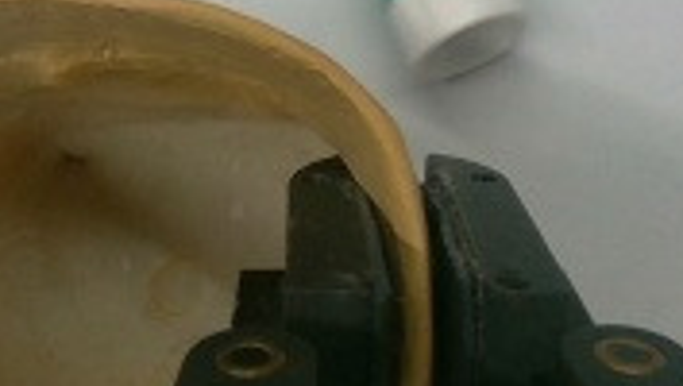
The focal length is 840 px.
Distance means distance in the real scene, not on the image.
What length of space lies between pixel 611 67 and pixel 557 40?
1.2 cm

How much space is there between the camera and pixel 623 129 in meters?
0.17

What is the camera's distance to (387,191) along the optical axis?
0.312 ft

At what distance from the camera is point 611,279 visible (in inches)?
6.50

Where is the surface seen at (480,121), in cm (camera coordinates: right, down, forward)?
(2.9, -1.5, 17.7)

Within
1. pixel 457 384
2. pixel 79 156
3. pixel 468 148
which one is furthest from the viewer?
pixel 468 148

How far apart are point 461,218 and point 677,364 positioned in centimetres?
2.8

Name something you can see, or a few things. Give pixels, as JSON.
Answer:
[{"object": "cup", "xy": [63, 125]}]

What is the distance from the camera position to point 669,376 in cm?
6.9

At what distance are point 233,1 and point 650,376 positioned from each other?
151 millimetres

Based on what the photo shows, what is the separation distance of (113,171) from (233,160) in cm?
2.3

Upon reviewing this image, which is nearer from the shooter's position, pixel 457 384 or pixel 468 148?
pixel 457 384

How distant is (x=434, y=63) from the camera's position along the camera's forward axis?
6.58 inches

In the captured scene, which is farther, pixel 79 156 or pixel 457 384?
pixel 79 156

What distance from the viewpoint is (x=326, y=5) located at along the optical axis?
0.628ft

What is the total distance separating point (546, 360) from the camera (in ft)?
0.25

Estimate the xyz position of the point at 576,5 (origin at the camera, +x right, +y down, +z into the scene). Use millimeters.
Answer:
(49, -39, 177)

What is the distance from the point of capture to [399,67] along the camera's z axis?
184 mm
